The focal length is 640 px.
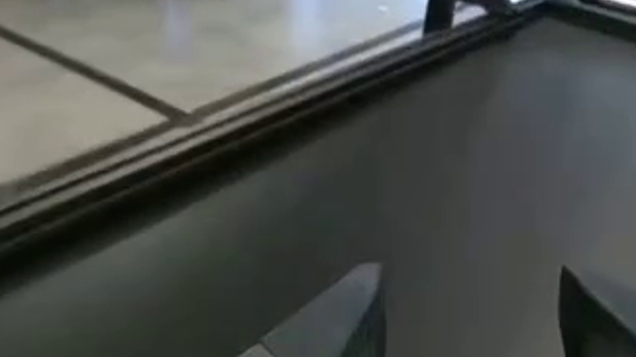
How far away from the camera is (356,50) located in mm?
3038

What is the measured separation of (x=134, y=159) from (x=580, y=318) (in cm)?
33.4

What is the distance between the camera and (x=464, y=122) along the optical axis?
19.52 inches

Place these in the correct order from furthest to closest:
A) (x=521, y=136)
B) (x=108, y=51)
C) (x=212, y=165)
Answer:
(x=108, y=51) > (x=521, y=136) > (x=212, y=165)

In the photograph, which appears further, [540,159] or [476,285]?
[540,159]

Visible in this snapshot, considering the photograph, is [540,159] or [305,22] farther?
[305,22]

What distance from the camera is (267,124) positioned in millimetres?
447

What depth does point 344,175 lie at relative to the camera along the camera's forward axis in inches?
16.41

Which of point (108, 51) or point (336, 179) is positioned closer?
point (336, 179)

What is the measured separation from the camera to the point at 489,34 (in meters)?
0.65

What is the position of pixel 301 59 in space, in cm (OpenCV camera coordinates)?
(-6.2, -53.0, 289.0)

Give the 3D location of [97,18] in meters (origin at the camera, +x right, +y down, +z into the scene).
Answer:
(-1.030, -0.761, 3.218)

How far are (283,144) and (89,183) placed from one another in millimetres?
132

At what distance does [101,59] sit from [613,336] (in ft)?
9.46

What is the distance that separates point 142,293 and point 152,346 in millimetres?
37

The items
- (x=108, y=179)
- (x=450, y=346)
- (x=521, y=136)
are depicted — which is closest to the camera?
(x=450, y=346)

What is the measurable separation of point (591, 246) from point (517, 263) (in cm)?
5.4

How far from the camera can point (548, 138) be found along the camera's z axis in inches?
18.86

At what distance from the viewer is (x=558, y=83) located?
1.891 ft

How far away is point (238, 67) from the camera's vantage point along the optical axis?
2787 mm

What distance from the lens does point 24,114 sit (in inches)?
92.51

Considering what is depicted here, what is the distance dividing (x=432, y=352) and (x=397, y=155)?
18.5cm

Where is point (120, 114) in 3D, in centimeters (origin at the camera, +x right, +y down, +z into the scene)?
(-68.1, -22.5, 237.5)
